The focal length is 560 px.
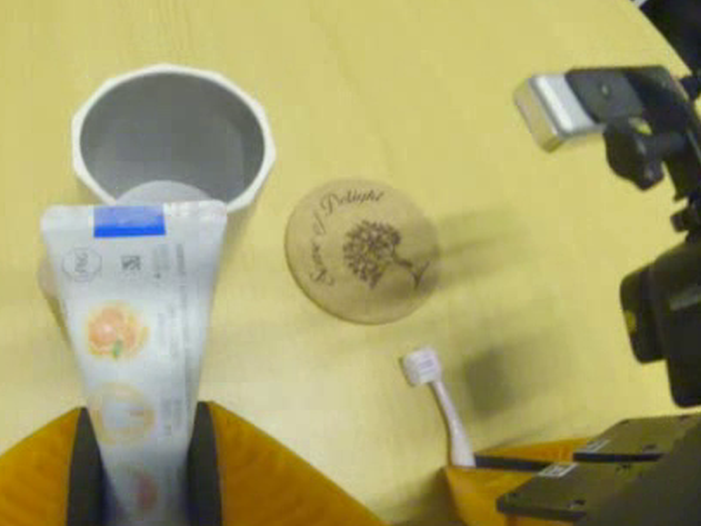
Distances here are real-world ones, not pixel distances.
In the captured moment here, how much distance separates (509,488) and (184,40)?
39.2 cm

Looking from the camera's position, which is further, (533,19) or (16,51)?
(533,19)

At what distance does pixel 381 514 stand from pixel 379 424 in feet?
0.185

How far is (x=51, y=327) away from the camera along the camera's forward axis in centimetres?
24.9

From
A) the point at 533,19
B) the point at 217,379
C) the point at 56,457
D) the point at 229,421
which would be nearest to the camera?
the point at 56,457

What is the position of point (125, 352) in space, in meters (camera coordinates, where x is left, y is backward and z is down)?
(0.049, -0.115, 0.024)

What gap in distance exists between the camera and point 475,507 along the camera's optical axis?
0.781 ft

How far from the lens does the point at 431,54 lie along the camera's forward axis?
1.427 ft

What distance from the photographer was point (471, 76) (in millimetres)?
436

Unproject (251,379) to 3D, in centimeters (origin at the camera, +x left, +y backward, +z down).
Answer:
(4.7, -27.4, 6.8)

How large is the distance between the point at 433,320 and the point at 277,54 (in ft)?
0.804

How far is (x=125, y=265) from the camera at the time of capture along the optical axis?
0.382 ft

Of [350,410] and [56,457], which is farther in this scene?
[350,410]

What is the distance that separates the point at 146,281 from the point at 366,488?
0.207m

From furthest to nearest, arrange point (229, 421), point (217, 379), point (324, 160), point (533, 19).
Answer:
1. point (533, 19)
2. point (324, 160)
3. point (217, 379)
4. point (229, 421)

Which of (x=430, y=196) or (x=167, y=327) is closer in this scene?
(x=167, y=327)

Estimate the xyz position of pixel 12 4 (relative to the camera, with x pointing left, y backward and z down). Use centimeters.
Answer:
(26.5, -34.0, -24.4)

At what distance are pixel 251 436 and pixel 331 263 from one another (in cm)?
18.7

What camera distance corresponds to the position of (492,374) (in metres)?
0.320

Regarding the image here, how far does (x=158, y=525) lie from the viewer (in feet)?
0.375

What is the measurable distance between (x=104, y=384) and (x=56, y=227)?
4.3 centimetres

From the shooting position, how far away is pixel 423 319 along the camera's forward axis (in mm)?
321

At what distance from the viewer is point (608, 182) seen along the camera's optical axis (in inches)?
17.01
